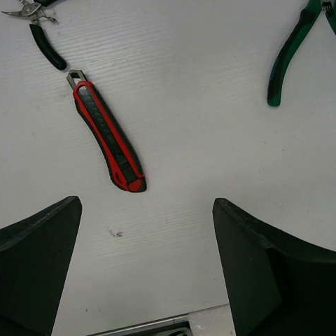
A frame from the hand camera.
lateral gap to the black-handled cutter seen at (40, 31) ... Left: 0.124 m.
the black-handled cutter seen at (40, 31) z distance from camera ... 0.300 m.
